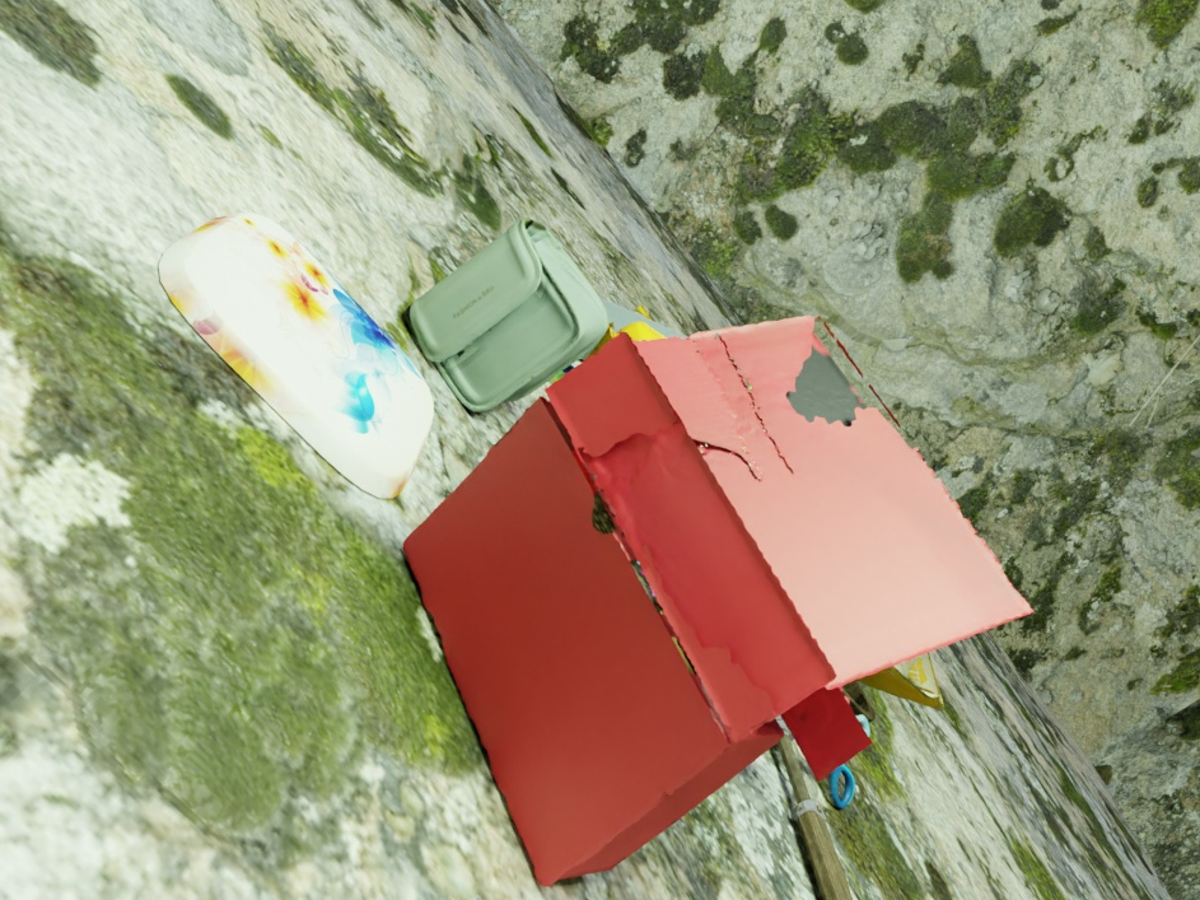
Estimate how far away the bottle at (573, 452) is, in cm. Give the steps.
Edge pixels: (548, 400), (597, 493)
Real size across the view ≈ 8.7 cm
Size in pixels = √((597 - 548)² + (493 - 400)²) = 105 px
Focal length ≈ 1170 px
Distance = focal length × real size / size in pixels = 1170 × 8.7 / 105 = 96.9 cm
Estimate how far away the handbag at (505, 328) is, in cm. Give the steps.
Edge pixels: (440, 372), (578, 267)
Real size across the view ≈ 13.0 cm
Size in pixels = √((578 - 440)² + (372 - 267)²) = 173 px
Distance = focal length × real size / size in pixels = 1170 × 13.0 / 173 = 87.9 cm
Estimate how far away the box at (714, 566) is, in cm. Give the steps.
Edge pixels: (492, 779), (928, 465)
Real size across the view ≈ 26.7 cm
Size in pixels = √((928 - 492)² + (779 - 465)²) = 537 px
Distance = focal length × real size / size in pixels = 1170 × 26.7 / 537 = 58.2 cm
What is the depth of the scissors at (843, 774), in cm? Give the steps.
Edge pixels: (870, 721), (829, 804)
Real size across the view ≈ 7.9 cm
Size in pixels = √((870 - 829)² + (804 - 721)²) = 93 px
Distance = focal length × real size / size in pixels = 1170 × 7.9 / 93 = 99.4 cm
